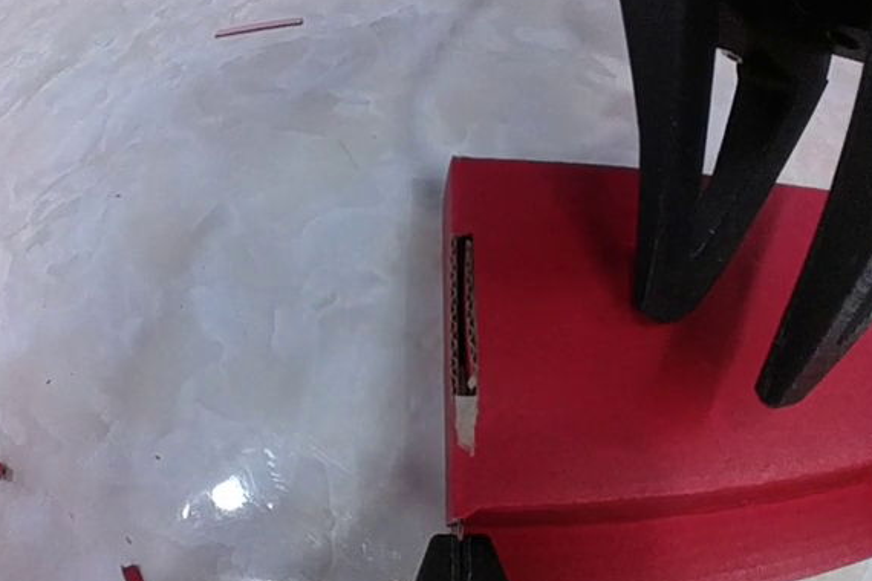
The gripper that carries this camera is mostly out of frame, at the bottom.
Follow the gripper's pointing line: does it get within 2 inches of the red box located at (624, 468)? Reply YES or NO. -> YES.
